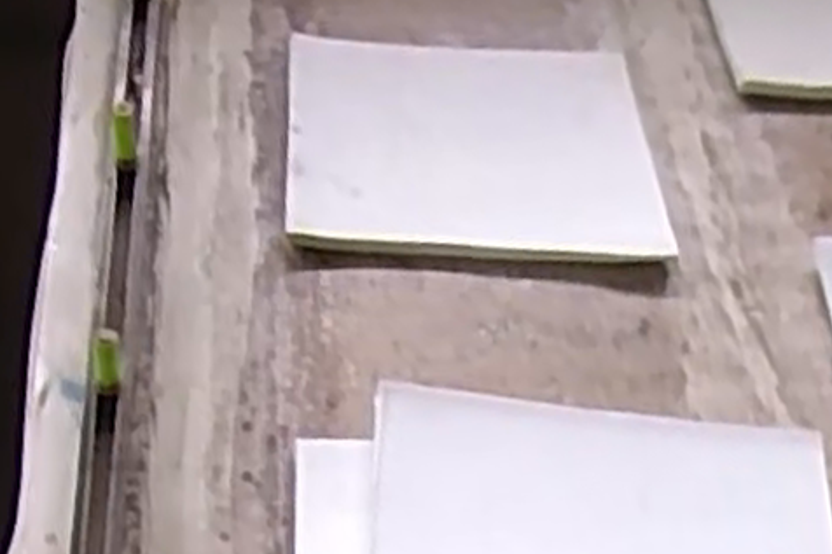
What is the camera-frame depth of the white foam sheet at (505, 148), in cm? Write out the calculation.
Edges: (285, 150), (656, 170)
Physical size parallel to the image plane ≈ 27.2 cm
Apparent size = √((656 - 285)² + (170 - 150)²) = 372 px
Focal length ≈ 1360 px
Depth = focal length · physical size / apparent size = 1360 · 27.2 / 372 = 99.4 cm
